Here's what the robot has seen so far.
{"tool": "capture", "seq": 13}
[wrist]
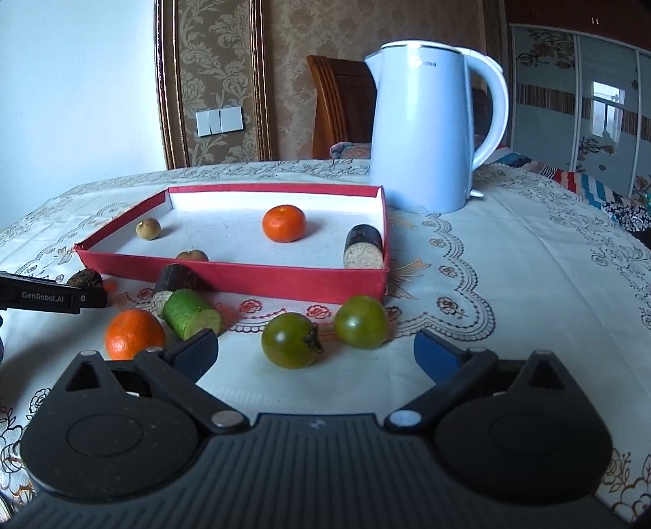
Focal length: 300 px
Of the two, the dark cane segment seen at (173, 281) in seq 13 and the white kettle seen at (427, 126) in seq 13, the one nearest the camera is the dark cane segment.
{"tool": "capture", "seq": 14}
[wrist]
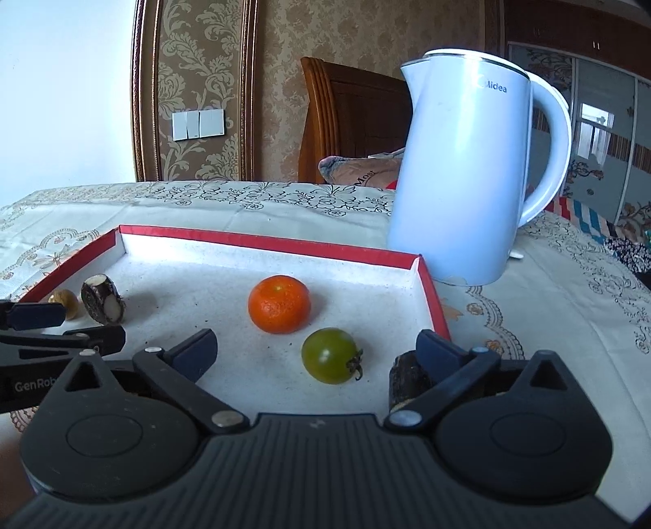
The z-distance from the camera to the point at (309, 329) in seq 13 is 16.8 centimeters.
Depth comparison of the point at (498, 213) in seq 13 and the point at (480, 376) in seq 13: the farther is the point at (498, 213) in seq 13.
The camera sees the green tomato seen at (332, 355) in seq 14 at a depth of 16.1 centimeters.
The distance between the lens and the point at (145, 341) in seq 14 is 19.2 centimeters.
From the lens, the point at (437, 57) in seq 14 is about 22.8 centimeters away.
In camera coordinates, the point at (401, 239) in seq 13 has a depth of 31.4 centimeters.
